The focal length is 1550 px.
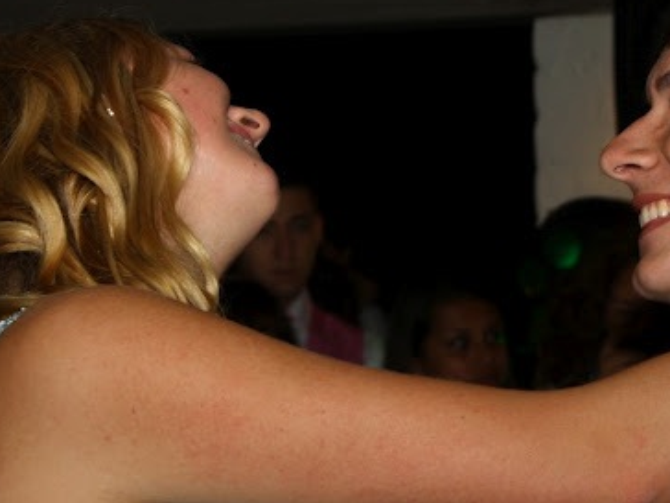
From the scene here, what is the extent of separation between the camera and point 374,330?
5959mm

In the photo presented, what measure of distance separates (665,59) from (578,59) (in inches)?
171

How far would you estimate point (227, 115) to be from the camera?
197 cm

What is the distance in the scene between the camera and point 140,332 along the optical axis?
1.62 m

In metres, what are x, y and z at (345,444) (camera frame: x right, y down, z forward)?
(0.01, 0.20, 1.59)

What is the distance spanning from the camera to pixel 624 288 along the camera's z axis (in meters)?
4.33

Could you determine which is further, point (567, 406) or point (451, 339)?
point (451, 339)

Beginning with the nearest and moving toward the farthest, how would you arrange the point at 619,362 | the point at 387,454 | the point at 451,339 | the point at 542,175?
1. the point at 387,454
2. the point at 619,362
3. the point at 451,339
4. the point at 542,175

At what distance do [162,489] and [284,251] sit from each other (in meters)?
3.62

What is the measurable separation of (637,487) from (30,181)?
77cm

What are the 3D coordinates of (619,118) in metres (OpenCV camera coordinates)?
(0.77, -0.36, 4.19)

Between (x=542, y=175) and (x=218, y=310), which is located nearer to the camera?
(x=218, y=310)

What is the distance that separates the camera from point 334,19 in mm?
6738

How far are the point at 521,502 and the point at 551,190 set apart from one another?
480 centimetres

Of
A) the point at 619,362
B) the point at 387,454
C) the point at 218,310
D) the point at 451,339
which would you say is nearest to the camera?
the point at 387,454

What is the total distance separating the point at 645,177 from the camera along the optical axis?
203cm

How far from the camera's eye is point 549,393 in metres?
1.68

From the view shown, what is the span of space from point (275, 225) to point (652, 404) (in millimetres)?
3620

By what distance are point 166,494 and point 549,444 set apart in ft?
1.33

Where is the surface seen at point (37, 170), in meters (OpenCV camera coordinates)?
(-0.34, -0.09, 1.83)

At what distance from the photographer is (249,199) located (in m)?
1.92

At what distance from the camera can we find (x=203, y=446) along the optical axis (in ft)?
5.24

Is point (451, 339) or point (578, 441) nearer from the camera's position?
point (578, 441)
